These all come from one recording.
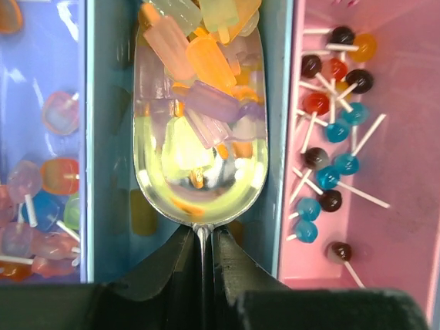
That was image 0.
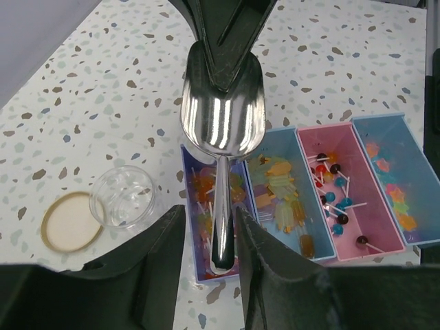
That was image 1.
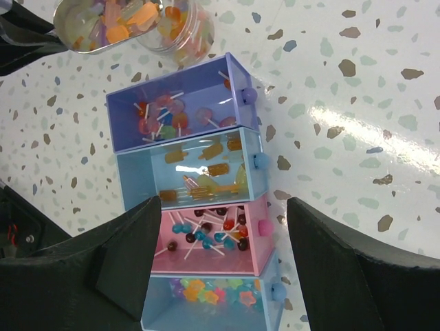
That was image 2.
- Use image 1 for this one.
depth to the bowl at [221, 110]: 18 cm
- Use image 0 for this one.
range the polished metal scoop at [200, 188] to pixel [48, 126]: 10 cm
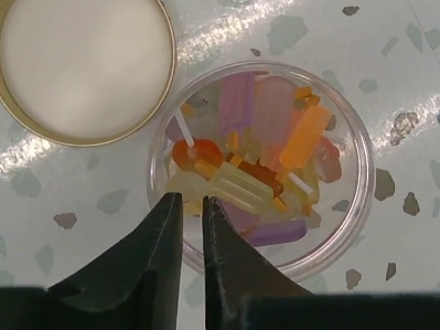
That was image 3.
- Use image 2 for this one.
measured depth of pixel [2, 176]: 53 cm
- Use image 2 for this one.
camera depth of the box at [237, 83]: 28 cm
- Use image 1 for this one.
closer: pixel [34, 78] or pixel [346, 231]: pixel [346, 231]
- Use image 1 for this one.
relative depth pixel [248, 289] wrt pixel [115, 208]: -30 cm
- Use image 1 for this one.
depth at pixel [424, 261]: 34 cm
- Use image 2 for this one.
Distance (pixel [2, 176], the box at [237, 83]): 52 cm
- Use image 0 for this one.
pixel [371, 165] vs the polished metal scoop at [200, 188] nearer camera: the polished metal scoop at [200, 188]
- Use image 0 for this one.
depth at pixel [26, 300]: 3 cm
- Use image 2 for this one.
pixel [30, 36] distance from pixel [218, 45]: 20 cm
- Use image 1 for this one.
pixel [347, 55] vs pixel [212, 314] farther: pixel [347, 55]
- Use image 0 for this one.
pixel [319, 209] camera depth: 18 cm
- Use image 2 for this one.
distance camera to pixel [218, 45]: 35 cm
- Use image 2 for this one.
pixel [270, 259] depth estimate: 30 cm
